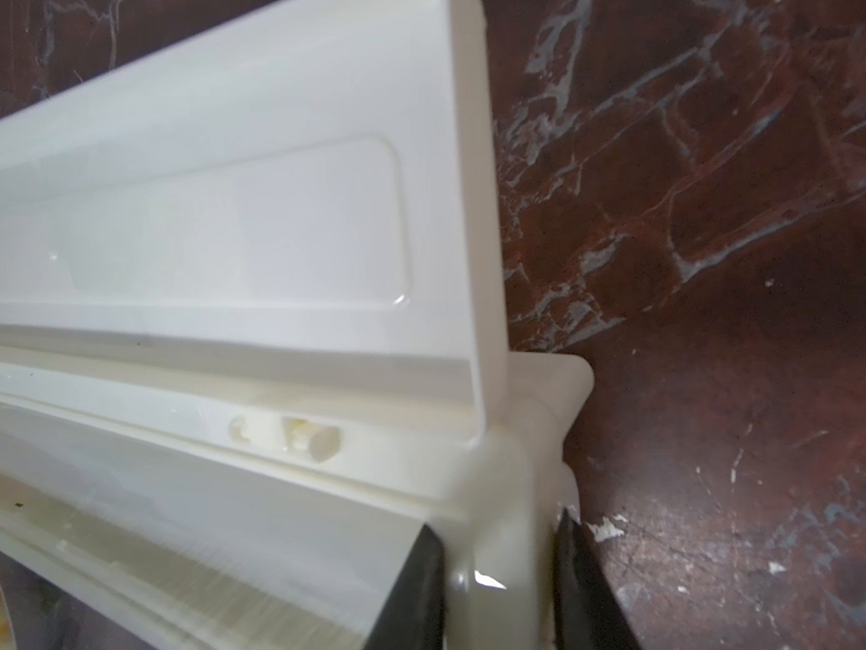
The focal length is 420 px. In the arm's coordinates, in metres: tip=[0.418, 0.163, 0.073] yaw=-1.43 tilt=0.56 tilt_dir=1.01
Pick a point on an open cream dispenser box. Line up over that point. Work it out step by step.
Open cream dispenser box: pixel (200, 229)
Spot straight below the gripper: (499, 537)
Error right in the picture ≈ -0.064 m
Error up in the picture ≈ 0.064 m
Picture right, in the arm's axes = (cos(yaw), sin(yaw)) = (cos(-1.43), sin(-1.43)) = (0.140, -0.990)
Picture up, in the arm's axes = (-sin(yaw), cos(yaw)) = (0.990, 0.140)
Move = error right · picture right + error up · picture up = -0.064 · (0.140, -0.990) + 0.064 · (0.990, 0.140) = (0.054, 0.072) m
Target = tip + move = (0.418, 0.163) + (0.054, 0.072) = (0.472, 0.235) m
Length of the move = √(0.054² + 0.072²) = 0.090 m
Lined up already (within 0.02 m)? 0.090 ≥ 0.02, so no
